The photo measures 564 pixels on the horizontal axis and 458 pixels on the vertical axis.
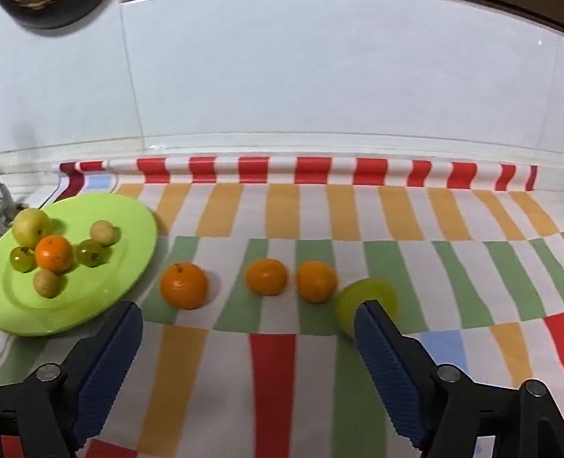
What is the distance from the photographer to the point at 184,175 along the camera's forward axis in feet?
1.421

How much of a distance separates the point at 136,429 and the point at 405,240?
0.998ft

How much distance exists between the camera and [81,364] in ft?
0.235

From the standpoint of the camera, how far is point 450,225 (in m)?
0.362

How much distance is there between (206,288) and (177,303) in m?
0.027

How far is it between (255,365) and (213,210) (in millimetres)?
207

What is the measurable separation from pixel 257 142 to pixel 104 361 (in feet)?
1.237

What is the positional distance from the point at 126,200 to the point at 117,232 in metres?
0.047

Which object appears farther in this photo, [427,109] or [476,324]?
[427,109]

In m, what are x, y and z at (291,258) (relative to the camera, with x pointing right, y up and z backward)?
(0.010, -0.029, -0.325)

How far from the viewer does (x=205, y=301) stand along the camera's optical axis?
0.283 metres

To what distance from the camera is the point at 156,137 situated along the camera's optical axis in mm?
422

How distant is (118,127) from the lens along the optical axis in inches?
16.21

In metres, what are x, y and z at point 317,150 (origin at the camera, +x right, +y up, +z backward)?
(0.046, 0.099, -0.424)

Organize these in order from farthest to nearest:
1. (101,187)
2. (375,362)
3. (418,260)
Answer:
(101,187)
(418,260)
(375,362)

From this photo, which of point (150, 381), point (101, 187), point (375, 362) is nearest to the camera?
point (375, 362)

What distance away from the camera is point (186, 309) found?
274 mm

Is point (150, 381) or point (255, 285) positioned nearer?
point (150, 381)

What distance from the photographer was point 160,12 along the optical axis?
317 mm

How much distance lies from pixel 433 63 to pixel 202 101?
0.962ft

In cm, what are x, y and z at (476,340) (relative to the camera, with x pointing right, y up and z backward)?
(16.7, -9.5, -24.2)

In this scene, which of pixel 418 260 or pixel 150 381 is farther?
pixel 418 260

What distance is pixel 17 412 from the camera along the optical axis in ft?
0.163
